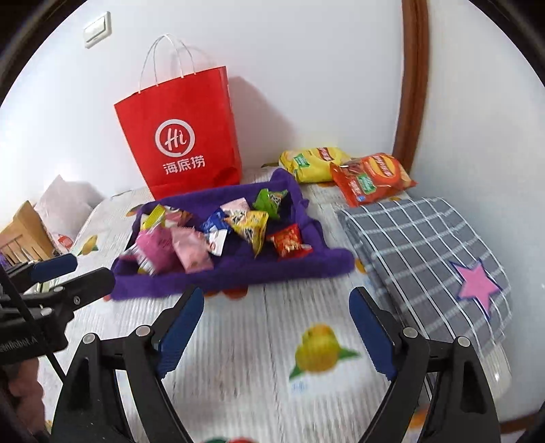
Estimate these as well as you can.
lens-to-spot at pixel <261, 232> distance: 30.7 cm
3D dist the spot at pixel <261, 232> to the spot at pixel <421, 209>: 31.3 cm
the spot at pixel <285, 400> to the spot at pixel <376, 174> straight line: 42.6 cm
